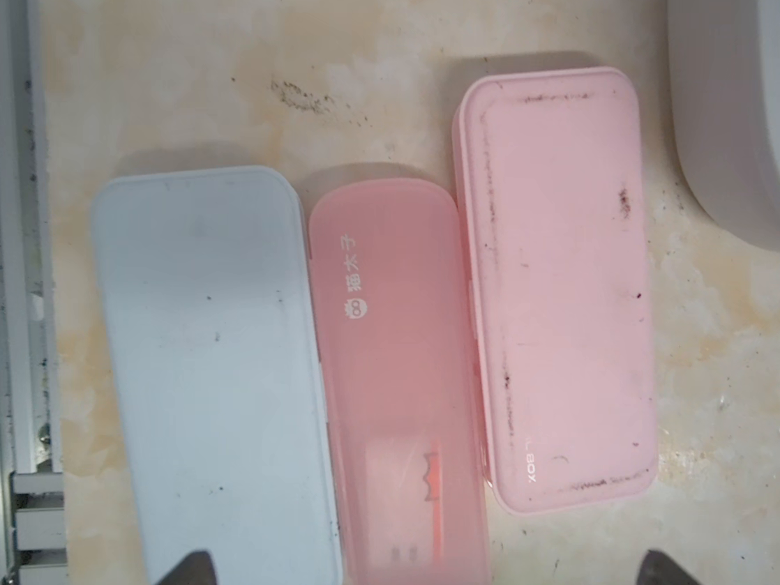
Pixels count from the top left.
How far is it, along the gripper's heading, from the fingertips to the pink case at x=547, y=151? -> Approximately 164 mm.
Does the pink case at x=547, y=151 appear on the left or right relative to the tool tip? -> Right.
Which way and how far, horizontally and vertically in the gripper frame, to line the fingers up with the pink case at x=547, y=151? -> 65 mm to the right, then 45 mm up.
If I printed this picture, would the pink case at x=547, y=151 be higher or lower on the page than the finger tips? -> Higher.
